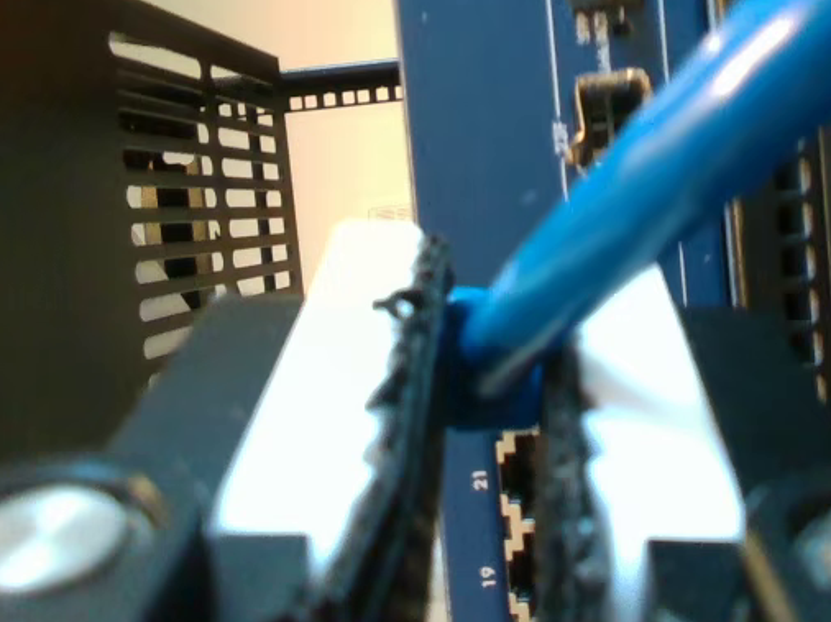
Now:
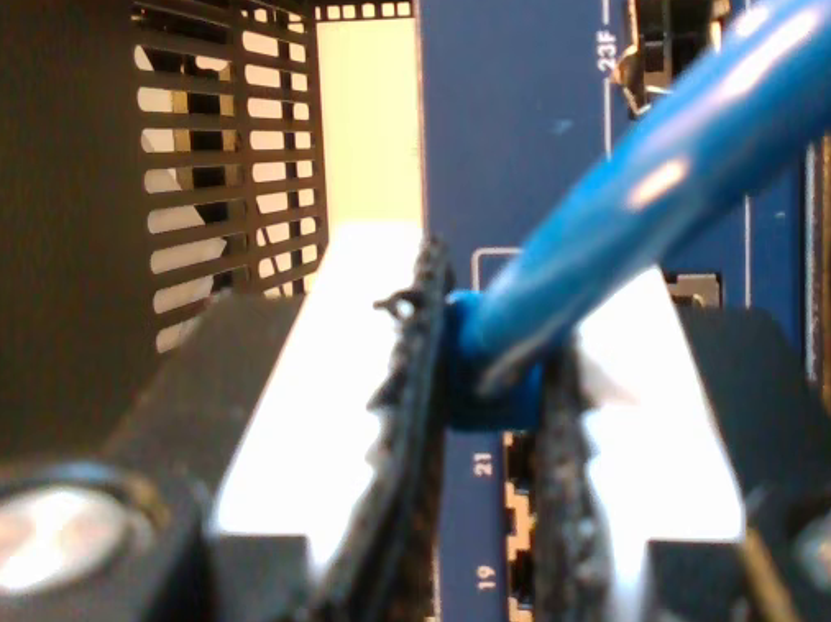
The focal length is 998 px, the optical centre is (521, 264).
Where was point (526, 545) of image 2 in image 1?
[521, 547]
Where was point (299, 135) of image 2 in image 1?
[273, 221]
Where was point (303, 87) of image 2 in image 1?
[274, 176]
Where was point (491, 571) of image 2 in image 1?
[492, 571]
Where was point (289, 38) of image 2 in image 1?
[259, 131]
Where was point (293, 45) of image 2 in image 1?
[263, 137]
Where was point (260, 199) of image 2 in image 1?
[240, 283]
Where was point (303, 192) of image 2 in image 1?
[278, 276]
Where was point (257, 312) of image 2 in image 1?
on the gripper
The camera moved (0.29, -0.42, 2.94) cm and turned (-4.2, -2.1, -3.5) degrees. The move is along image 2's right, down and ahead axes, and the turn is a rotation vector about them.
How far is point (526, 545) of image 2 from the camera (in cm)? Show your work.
In image 1: (521, 547)
Lens distortion: small
Without the rotation = (521, 547) rotated by (4.2, 2.1, 3.5) degrees = (542, 470)
Parallax in y = 470 - 545 = -75 px
Pixels from centre = 470 - 264 = 206 px
Depth = (focal length * move down - pixels from centre * move ahead) / parallax = (998 * (-0.42) - 206 * 2.94) / (-75) = (-419.16 - 605.64) / (-75) = -1024.8 / (-75) = 13.7 cm
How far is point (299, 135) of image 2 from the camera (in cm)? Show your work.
In image 1: (273, 221)
Lens distortion: small
Without the rotation = (273, 221) rotated by (4.2, 2.1, 3.5) degrees = (315, 134)
Parallax in x = 315 - 299 = 16 px
Pixels from centre = 315 - 521 = -206 px
Depth = (focal length * move right - pixels from centre * move ahead) / parallax = (998 * 0.29 - (-206) * 2.94) / 16 = (289.42 - (-605.64)) / 16 = 895.06 / 16 = 55.9 cm
